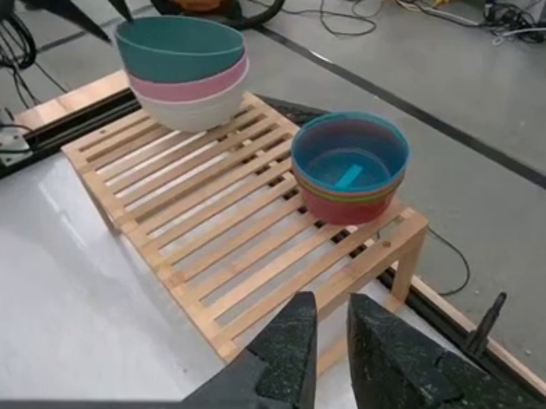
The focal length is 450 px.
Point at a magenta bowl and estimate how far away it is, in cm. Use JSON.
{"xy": [185, 92], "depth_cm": 51.8}
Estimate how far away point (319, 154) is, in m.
0.494
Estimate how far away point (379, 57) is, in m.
2.671
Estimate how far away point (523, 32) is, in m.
2.732
